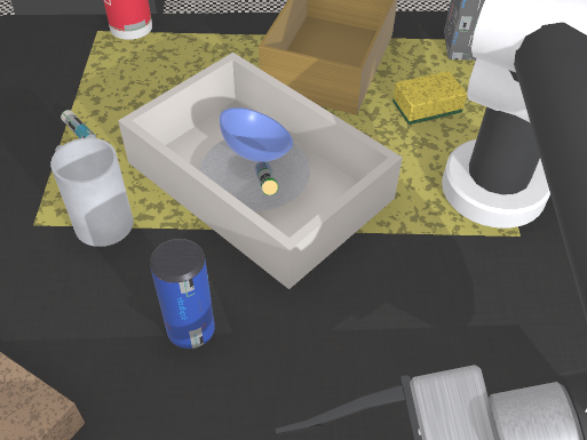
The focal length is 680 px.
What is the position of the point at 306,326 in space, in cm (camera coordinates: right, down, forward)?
(1.4, 12.0, 76.4)

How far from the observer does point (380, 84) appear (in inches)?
41.15

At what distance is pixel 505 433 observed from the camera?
0.481 meters

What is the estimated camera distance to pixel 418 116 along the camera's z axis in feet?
3.206

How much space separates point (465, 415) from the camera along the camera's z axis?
509 mm

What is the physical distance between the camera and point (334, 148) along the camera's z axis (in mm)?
902

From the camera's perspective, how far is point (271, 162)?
922 mm

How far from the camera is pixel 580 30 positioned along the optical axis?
0.625 meters

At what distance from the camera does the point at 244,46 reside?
1.101 meters

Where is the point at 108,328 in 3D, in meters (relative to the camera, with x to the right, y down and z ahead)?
(-0.207, 0.122, 0.759)
